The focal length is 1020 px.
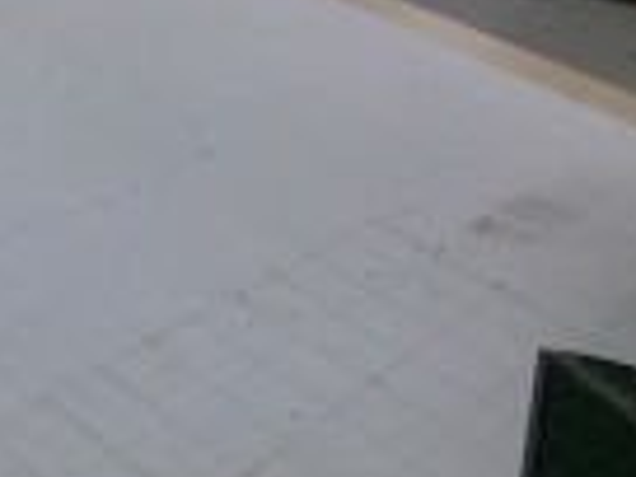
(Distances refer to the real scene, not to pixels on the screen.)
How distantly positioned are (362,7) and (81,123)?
290mm

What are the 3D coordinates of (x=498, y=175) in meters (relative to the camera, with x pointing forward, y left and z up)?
(0.431, -0.067, 0.023)

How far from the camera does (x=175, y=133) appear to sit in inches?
15.38

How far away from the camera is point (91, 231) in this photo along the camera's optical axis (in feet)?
1.032

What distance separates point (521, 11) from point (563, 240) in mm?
2687

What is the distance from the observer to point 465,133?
1.510 feet

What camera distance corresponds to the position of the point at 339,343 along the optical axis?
11.76 inches

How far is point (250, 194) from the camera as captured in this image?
1.196 feet

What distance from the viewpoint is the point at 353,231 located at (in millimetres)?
360

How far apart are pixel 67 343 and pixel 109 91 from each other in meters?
0.168

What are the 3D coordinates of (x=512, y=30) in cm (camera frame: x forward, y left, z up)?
(283.2, -46.5, 51.7)

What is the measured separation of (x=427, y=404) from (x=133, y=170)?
13.6 cm

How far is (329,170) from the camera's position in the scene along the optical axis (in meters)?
0.395

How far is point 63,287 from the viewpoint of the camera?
28.4cm

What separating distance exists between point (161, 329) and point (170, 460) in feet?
0.170

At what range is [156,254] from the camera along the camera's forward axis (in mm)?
313

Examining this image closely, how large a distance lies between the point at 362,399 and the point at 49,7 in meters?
0.277

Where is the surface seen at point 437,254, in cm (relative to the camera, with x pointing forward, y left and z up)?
(36.2, -3.8, -0.6)
